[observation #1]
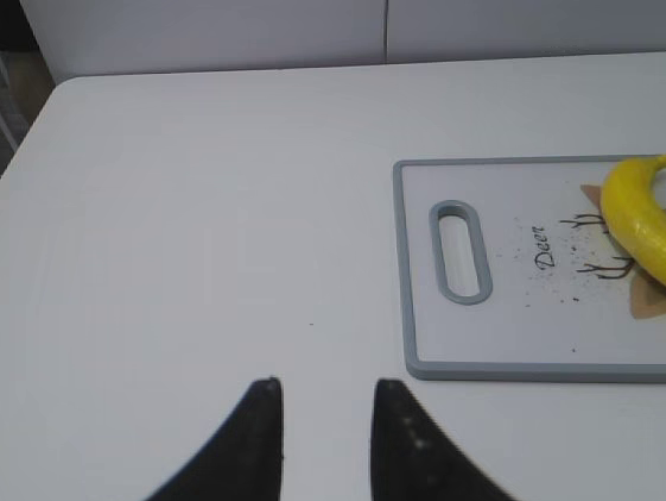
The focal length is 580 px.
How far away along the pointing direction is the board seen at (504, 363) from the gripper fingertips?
24.3 cm
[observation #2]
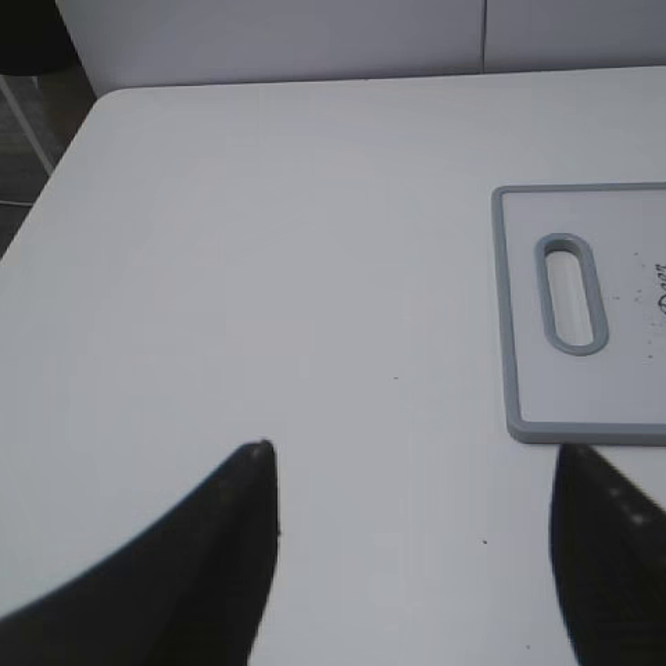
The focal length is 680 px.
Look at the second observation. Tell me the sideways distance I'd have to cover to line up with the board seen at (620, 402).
right 12.4 cm
